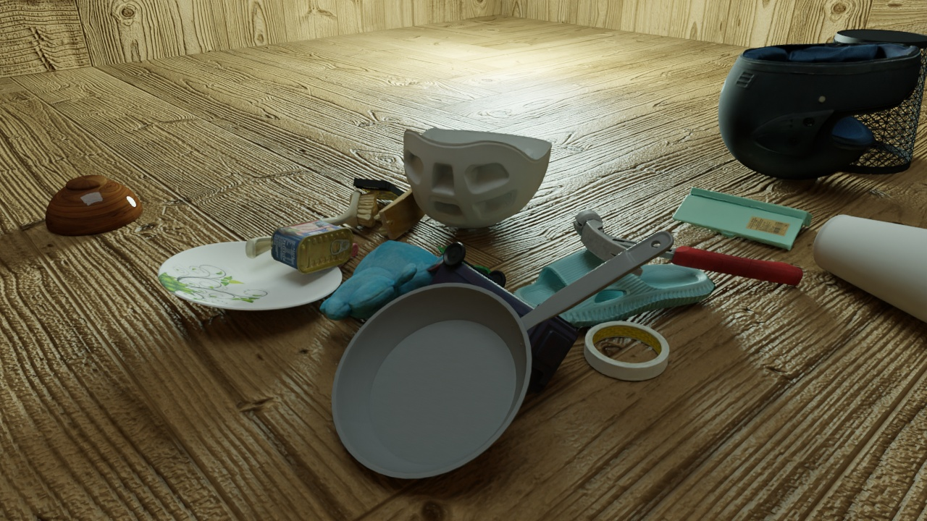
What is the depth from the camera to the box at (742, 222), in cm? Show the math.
Edge pixels: (681, 203), (800, 231)
True span across the view ≈ 19.8 cm
Span in the image = √((800 - 681)² + (231 - 203)²) = 122 px
Focal length ≈ 660 px
Depth = focal length × true span / span in the image = 660 × 19.8 / 122 = 107.1 cm
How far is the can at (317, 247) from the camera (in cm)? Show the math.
Edge pixels: (271, 254), (353, 239)
True span across the view ≈ 11.5 cm
Span in the image = √((353 - 271)² + (254 - 239)²) = 83 px
Depth = focal length × true span / span in the image = 660 × 11.5 / 83 = 91.4 cm
